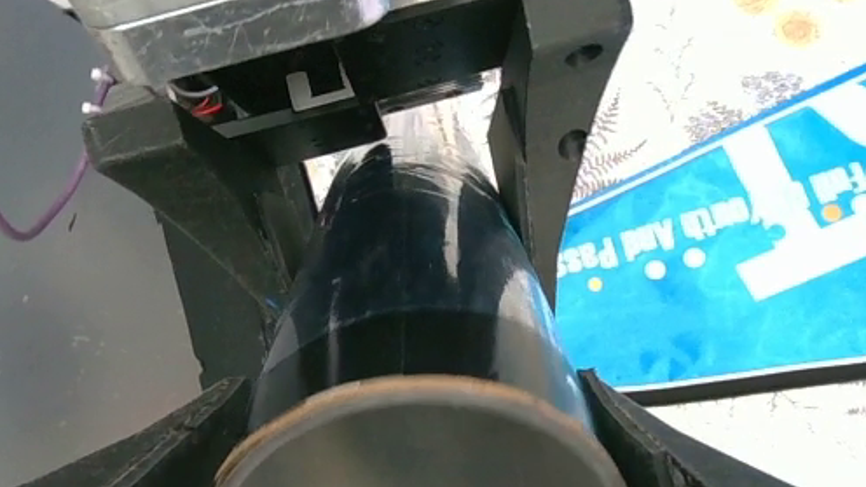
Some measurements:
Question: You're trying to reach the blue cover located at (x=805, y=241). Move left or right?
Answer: right

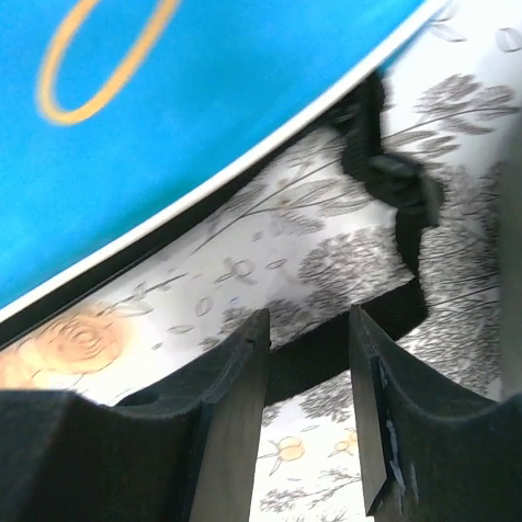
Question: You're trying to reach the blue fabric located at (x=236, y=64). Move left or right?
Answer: left

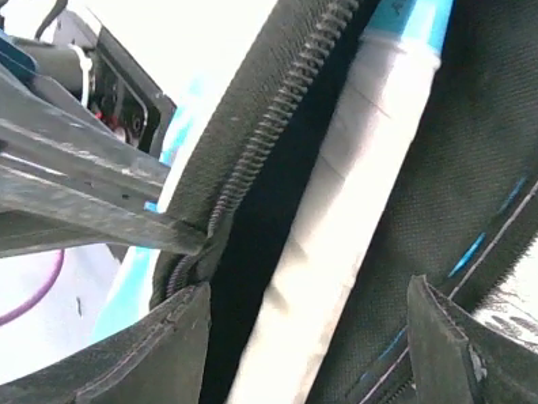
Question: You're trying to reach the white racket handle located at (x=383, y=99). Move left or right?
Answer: right

